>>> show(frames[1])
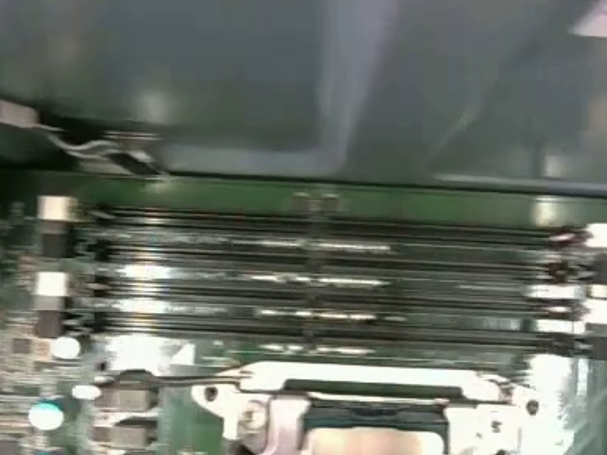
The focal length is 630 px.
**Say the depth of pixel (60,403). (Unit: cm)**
About 17.8 centimetres

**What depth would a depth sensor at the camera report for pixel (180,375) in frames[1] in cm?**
About 18.0 centimetres

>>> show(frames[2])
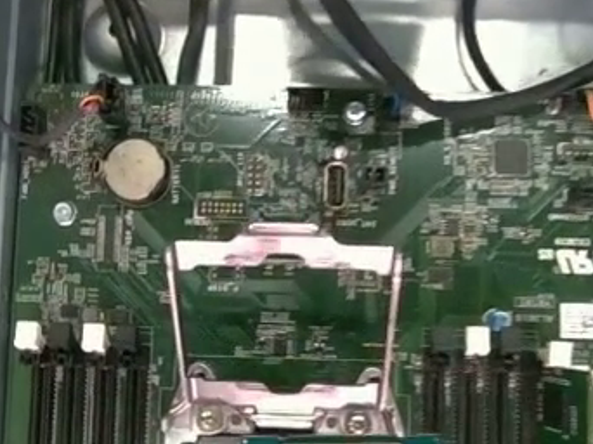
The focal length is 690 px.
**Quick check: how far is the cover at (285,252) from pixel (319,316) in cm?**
About 2.4 centimetres

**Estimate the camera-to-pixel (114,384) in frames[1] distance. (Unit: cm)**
About 17.9 centimetres

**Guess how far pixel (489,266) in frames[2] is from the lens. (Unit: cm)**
About 22.2 centimetres

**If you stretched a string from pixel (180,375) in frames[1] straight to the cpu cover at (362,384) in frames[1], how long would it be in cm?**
About 5.3 centimetres

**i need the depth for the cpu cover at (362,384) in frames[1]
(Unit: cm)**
About 17.7 centimetres

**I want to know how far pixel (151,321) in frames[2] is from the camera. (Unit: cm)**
About 22.2 centimetres

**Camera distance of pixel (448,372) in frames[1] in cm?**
About 17.8 centimetres

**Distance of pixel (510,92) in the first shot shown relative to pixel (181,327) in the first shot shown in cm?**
About 11.3 centimetres

